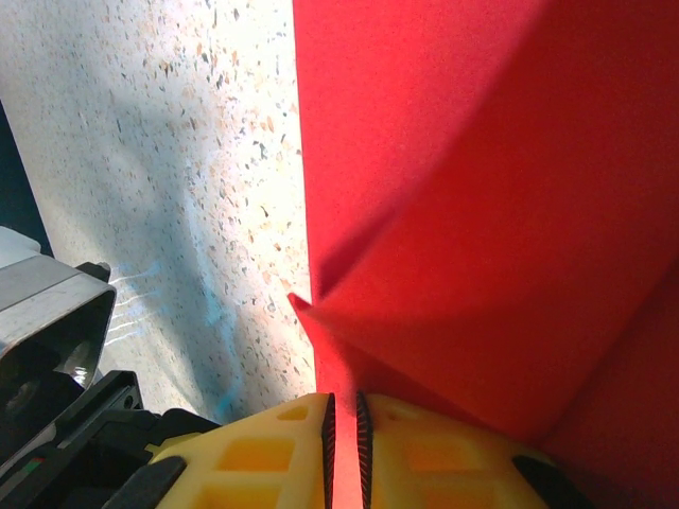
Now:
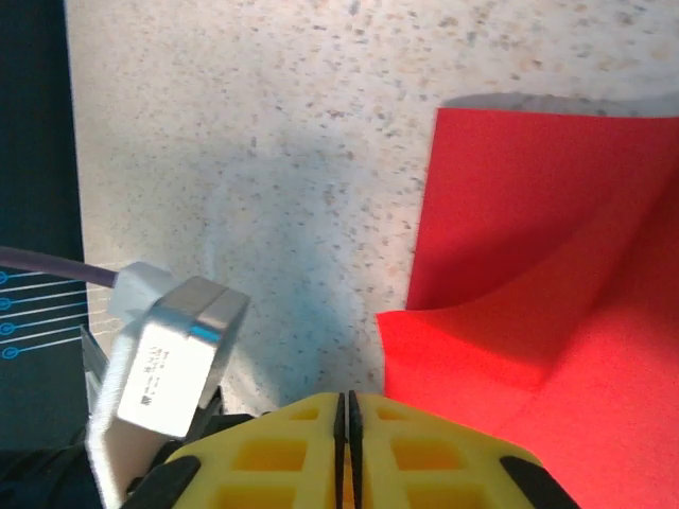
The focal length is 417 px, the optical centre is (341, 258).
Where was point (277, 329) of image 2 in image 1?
[195, 348]
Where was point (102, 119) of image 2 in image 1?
[25, 125]
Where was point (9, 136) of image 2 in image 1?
out of view
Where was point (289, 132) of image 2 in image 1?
[139, 104]
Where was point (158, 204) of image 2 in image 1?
[82, 212]
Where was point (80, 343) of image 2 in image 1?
hidden
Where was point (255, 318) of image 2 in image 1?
[176, 336]
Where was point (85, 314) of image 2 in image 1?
hidden
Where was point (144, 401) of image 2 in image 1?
out of view
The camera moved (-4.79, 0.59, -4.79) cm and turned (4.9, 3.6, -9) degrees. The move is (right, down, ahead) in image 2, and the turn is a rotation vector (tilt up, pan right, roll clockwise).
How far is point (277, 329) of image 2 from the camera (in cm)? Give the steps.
Same point in image 1: (195, 348)
Lens distortion: small
Without the rotation = (195, 348) rotated by (-4.9, -3.6, 9) degrees = (146, 361)
Parallax in x = 146 - 277 = -131 px
Pixels from centre = 146 - 341 = -195 px
Depth = (focal length × move right - pixels from centre × move ahead) / parallax = (417 × (-4.79) - (-195) × (-4.79)) / (-131) = (-1997.43 - 934.05) / (-131) = -2931.48 / (-131) = 22.4 cm
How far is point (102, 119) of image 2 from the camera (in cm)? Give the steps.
Same point in image 1: (25, 125)
Lens distortion: small
Without the rotation = (25, 125) rotated by (-4.9, -3.6, 9) degrees = (15, 107)
Parallax in x = 15 - 102 = -87 px
Pixels from centre = 15 - 341 = -326 px
Depth = (focal length × move right - pixels from centre × move ahead) / parallax = (417 × (-4.79) - (-326) × (-4.79)) / (-87) = (-1997.43 - 1561.54) / (-87) = -3558.97 / (-87) = 40.9 cm
